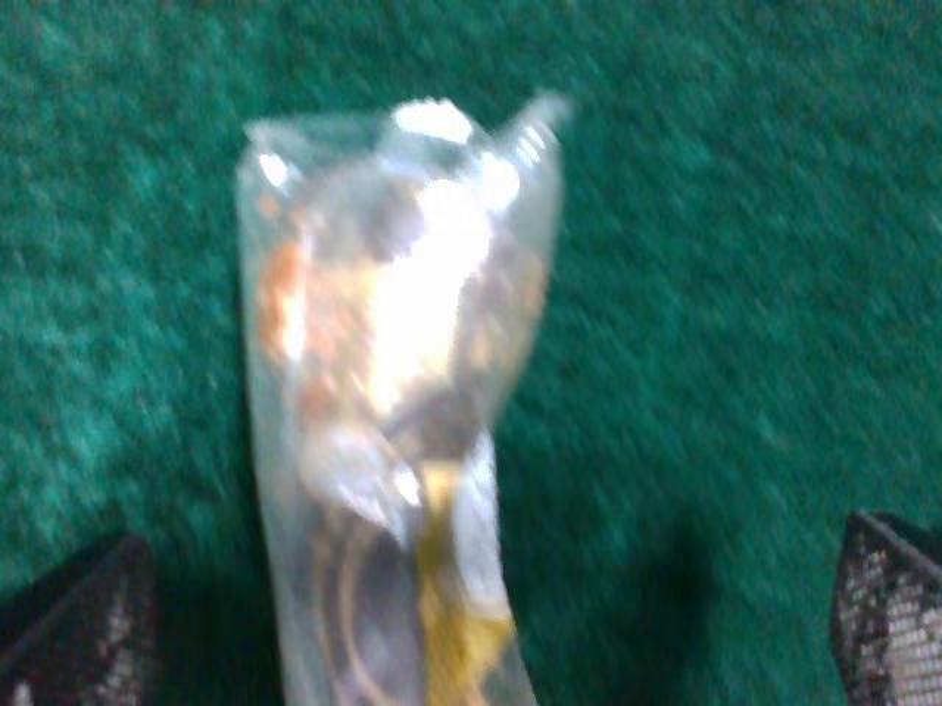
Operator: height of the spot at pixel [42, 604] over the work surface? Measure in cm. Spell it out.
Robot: Six centimetres
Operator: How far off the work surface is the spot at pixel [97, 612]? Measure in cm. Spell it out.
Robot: Five centimetres
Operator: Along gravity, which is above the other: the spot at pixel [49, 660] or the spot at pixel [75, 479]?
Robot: The spot at pixel [49, 660]
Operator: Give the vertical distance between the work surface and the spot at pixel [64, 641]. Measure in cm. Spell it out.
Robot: Six centimetres
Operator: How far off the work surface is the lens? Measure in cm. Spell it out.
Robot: Fourteen centimetres
